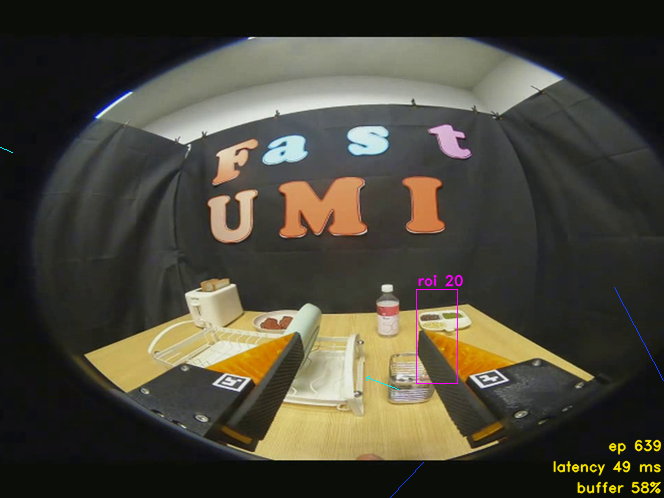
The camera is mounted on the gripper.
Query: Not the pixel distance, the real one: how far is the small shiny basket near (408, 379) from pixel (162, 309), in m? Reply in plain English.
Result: About 1.128 m, straight-line.
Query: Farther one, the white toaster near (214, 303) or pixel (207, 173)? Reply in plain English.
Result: Pixel (207, 173) is the farther one.
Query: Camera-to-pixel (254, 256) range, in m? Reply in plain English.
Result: Pixel (254, 256) sits about 0.922 m away.
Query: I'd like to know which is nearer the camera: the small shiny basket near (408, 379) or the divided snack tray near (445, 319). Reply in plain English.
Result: Going with the small shiny basket.
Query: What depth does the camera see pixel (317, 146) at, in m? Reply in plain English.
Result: Roughly 0.889 m from the viewpoint.
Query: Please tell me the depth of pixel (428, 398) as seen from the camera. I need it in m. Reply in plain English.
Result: Maybe 0.258 m.
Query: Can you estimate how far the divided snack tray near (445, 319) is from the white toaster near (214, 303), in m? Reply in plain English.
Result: Around 0.721 m.
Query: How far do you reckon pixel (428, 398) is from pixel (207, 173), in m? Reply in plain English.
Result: Around 1.309 m.
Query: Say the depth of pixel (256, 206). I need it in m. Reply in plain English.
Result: It's about 0.926 m away.
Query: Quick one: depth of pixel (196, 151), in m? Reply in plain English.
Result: Pixel (196, 151) sits about 1.021 m away.
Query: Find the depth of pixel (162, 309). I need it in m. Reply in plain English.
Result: Estimated at 0.851 m.
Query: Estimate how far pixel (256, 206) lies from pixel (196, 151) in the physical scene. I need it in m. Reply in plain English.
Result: Best guess: 0.647 m.
